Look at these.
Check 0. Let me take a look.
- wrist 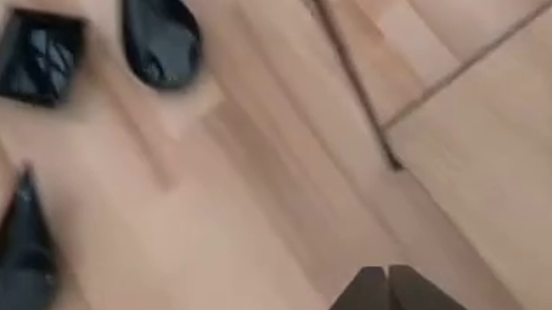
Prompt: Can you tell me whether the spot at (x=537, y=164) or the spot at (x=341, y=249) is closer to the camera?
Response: Comparing the spot at (x=537, y=164) with the spot at (x=341, y=249), the nearer to the camera is the spot at (x=537, y=164).

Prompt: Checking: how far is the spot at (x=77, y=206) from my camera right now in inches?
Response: In this image, the depth of the spot at (x=77, y=206) is roughly 14.1 inches.

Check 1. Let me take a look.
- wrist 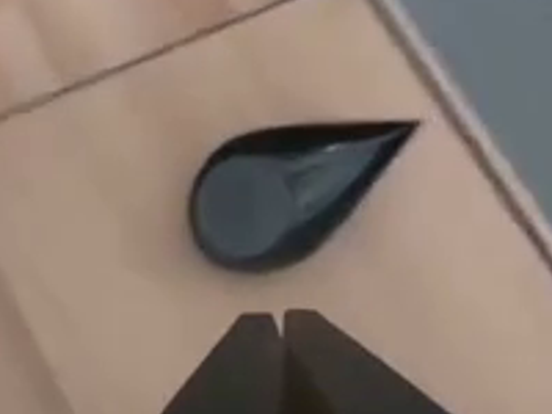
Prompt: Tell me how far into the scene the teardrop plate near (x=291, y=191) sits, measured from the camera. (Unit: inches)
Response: From the viewpoint of this photo, the teardrop plate near (x=291, y=191) is 13.5 inches away.

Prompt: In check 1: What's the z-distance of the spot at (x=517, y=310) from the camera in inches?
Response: The spot at (x=517, y=310) appears at a camera distance of 14.3 inches.

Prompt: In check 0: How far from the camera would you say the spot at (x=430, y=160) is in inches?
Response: The spot at (x=430, y=160) has a depth from the camera of 10.3 inches.

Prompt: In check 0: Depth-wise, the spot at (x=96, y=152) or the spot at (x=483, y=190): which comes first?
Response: Checking the spot at (x=96, y=152) against the spot at (x=483, y=190), the one with less depth is the spot at (x=483, y=190).

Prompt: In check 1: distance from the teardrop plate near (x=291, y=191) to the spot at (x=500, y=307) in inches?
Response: Going straight from the teardrop plate near (x=291, y=191) to the spot at (x=500, y=307) covers 3.8 inches.

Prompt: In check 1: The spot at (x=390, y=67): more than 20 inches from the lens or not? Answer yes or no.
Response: No.

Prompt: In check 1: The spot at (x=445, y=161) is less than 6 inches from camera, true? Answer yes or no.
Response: No.

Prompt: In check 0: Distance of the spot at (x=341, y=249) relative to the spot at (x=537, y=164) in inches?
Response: A straight line from the spot at (x=537, y=164) to the spot at (x=341, y=249) would be 4.4 inches long.

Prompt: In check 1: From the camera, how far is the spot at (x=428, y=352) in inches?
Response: The scene depth at the spot at (x=428, y=352) is 13.7 inches.

